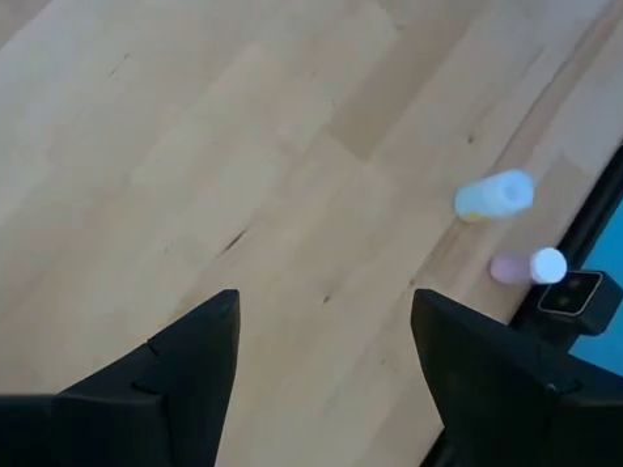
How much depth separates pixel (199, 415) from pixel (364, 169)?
295 millimeters
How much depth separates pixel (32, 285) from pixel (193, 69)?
48 millimeters
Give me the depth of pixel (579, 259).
401 millimeters
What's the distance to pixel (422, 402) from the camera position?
357 millimeters
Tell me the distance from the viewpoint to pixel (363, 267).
359 millimeters
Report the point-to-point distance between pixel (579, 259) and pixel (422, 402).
198 millimeters
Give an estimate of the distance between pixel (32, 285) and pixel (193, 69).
212 millimeters
